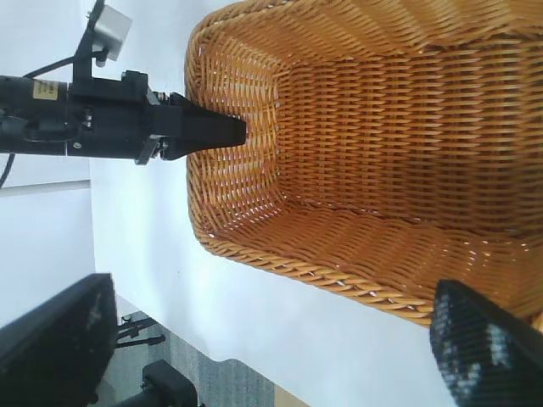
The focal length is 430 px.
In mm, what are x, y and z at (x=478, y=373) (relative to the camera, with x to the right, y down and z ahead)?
(46, 40, 99)

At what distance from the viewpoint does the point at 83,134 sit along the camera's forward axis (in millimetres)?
297

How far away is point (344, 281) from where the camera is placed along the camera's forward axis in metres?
0.27

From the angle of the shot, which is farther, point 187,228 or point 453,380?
point 187,228

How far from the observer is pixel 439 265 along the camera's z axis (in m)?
0.26

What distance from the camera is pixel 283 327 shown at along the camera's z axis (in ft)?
1.39

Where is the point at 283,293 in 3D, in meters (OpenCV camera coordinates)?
(0.009, 0.097, 0.419)

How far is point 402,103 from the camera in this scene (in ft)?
1.02

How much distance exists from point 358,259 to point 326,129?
0.398ft

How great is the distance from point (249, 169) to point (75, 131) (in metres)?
0.15

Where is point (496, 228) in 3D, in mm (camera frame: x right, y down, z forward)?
(140, 22, 275)

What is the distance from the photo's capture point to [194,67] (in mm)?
354

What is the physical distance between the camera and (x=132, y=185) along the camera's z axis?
0.62 metres

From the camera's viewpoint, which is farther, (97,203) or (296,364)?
(97,203)

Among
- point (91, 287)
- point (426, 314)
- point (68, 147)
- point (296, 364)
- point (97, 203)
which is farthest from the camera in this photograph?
point (97, 203)

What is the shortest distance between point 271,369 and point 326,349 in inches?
3.31

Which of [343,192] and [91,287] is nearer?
[91,287]

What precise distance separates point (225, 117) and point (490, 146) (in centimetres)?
19.7

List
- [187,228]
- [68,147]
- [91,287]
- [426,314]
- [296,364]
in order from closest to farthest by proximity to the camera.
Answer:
[91,287] < [426,314] < [68,147] < [296,364] < [187,228]

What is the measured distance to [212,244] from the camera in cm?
35.8

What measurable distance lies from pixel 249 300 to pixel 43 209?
17.34 inches

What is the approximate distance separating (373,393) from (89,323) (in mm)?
311

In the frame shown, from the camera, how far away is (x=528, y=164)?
25.9cm
